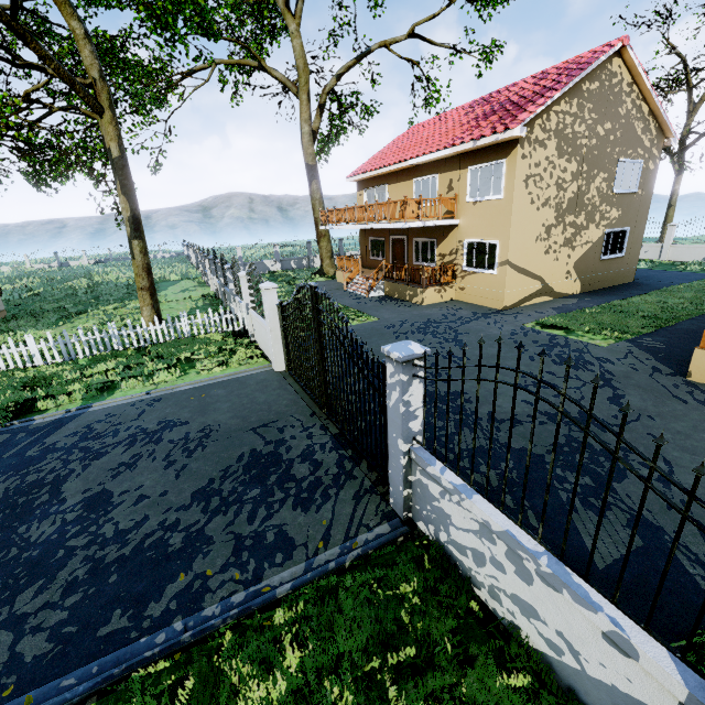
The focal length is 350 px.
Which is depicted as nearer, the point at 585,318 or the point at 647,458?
the point at 647,458

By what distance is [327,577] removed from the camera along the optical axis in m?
4.08

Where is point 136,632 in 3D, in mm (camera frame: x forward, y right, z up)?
(3775, -2318, -3003)

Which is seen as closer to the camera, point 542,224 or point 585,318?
point 585,318

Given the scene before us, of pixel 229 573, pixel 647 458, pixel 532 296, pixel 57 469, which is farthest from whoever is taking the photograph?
pixel 532 296

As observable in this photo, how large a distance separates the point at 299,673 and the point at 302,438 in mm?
3990

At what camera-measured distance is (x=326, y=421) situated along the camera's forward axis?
760cm

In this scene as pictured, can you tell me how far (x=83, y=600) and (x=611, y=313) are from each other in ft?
54.8

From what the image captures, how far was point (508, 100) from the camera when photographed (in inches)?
607

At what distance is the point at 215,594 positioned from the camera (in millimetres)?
4121

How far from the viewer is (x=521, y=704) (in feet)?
9.64

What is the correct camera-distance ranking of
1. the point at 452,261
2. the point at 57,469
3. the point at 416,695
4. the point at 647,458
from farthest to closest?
the point at 452,261 → the point at 57,469 → the point at 416,695 → the point at 647,458

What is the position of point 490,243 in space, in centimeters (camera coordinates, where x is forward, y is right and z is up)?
(1517, 595, 467)

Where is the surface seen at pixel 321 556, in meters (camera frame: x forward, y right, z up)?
(4.50, -0.40, -2.61)

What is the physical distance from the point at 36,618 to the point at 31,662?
0.52 m

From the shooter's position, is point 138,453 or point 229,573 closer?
point 229,573

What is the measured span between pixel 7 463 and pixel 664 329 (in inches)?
707

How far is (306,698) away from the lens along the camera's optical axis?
3193 mm

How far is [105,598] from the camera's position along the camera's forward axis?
4129 millimetres

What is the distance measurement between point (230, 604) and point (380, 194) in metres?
25.5

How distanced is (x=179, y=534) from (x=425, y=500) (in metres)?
3.46

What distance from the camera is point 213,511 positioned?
5.30 metres

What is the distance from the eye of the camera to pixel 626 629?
2480 mm
